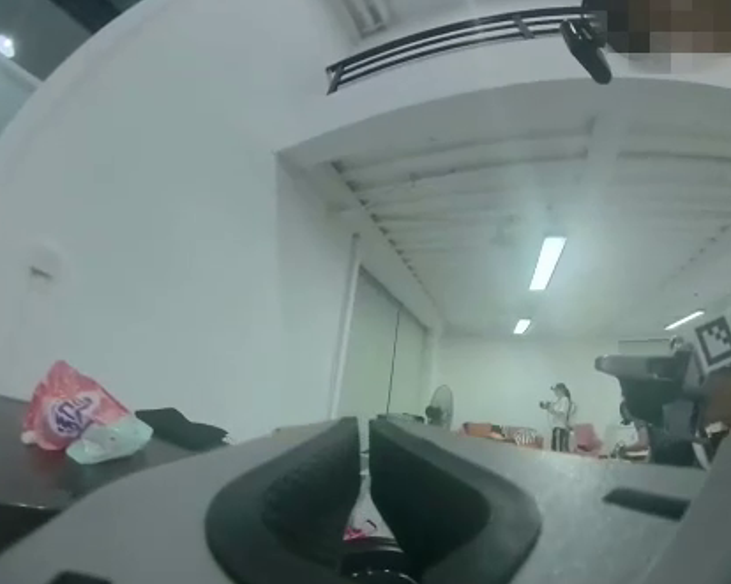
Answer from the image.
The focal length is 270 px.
I need the actual distance from point (214, 327) to point (212, 133), not the on-screen one. Report lengths in m.
Answer: approx. 1.0 m
Does the gap between the lens and point (597, 387) exceed 2 m? Answer yes or no.
Answer: yes
Looking at this photo, what's the depth of point (196, 293) (m)?
Answer: approx. 1.1 m
Tell me the distance between the camera and point (380, 189). Report lengths in m.
Answer: approx. 2.2 m
distance from camera to point (410, 330) (m)?
Answer: approx. 4.6 m
